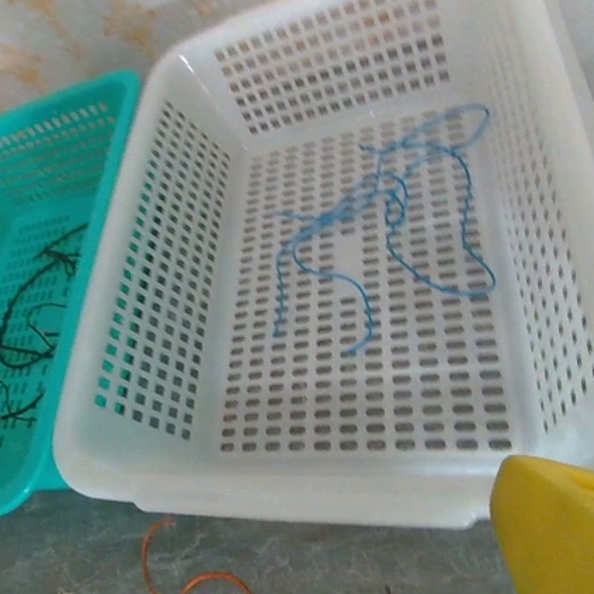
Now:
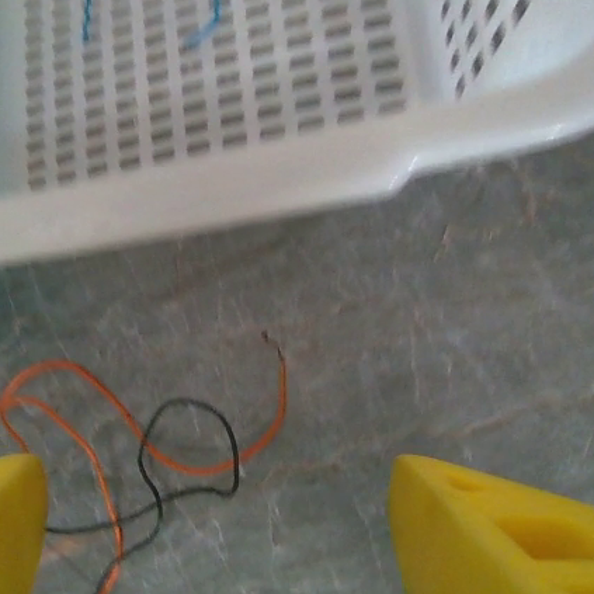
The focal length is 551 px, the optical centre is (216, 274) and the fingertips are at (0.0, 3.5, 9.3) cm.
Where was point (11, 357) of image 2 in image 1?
[191, 562]
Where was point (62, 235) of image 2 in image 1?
[254, 506]
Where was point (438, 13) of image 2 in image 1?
[532, 363]
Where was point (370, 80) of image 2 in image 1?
[480, 401]
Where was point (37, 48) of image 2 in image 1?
[241, 333]
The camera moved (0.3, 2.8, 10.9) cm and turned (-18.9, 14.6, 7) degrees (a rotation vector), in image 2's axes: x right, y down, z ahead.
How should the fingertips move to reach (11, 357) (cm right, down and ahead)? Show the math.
In image 1: (191, 562)
Lens distortion: small
Corrected for the turn = (191, 562) rotated by (18.9, -14.6, -7) degrees = (78, 373)
Disparity in x = 78 - 11 = 67 px
Pixels from centre = 78 - 216 = -138 px
Depth = (focal length × move right - pixels from centre × move ahead) / disparity = (551 × 0.3 - (-138) × 10.9) / 67 = (165.3 - (-1504.2)) / 67 = 1669.5 / 67 = 24.9 cm
Right of the camera = (x - centre x) × depth / focal length = (11 - 216) × 24.9 / 551 = -9.3 cm
Down from the camera = (y - centre y) × depth / focal length = (357 - 274) × 24.9 / 551 = 3.8 cm
Offset = (right, down, depth) - fingertips = (-9.3, 3.8, 24.9) - (0.0, 3.5, 9.3) = (-9.3, 0.3, 15.6) cm
Is that point where the fingertips would close? no
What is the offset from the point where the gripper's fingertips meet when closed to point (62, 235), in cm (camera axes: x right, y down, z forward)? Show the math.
In image 1: (254, 506)
Lens distortion: small
Corrected for the turn = (254, 506) rotated by (18.9, -14.6, -7) degrees = (130, 315)
Disparity in y = 315 - 235 = 80 px
Pixels from centre = 315 - 274 = 41 px
Depth = (focal length × move down - pixels from centre × move ahead) / disparity = (551 × 2.8 - 41 × 10.9) / 80 = (1542.8 - 446.9) / 80 = 1095.9 / 80 = 13.7 cm
Right of the camera = (x - centre x) × depth / focal length = (62 - 216) × 13.7 / 551 = -3.8 cm
Down from the camera = (y - centre y) × depth / focal length = (235 - 274) × 13.7 / 551 = -1.0 cm
Offset = (right, down, depth) - fingertips = (-3.8, -1.0, 13.7) - (0.0, 3.5, 9.3) = (-3.8, -4.5, 4.4) cm
Is that point where the fingertips would close? no
